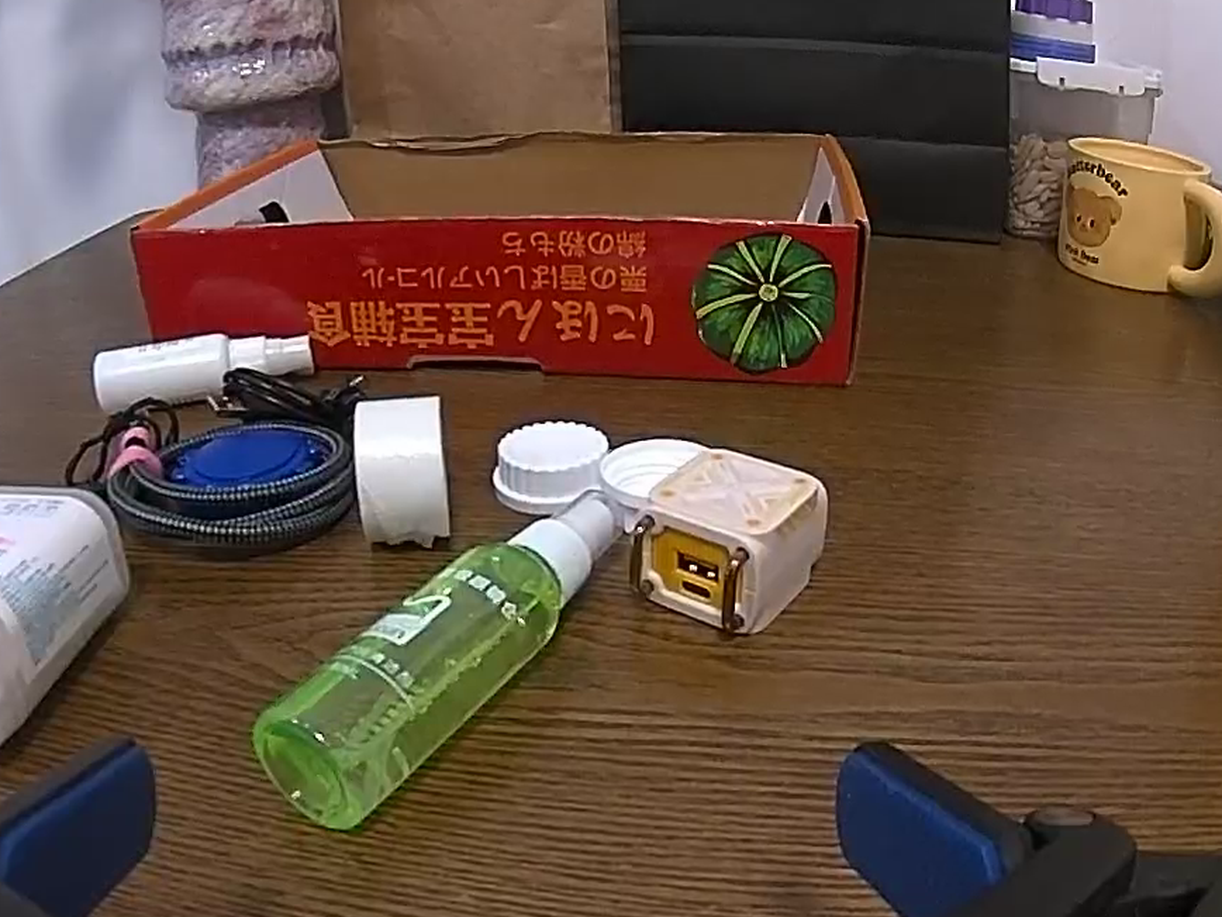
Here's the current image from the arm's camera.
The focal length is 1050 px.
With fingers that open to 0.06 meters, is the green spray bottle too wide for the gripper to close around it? No.
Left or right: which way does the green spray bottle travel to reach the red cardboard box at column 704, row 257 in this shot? Right.
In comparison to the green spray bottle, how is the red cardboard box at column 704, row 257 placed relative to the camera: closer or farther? Farther.
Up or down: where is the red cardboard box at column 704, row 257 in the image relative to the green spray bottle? Up.
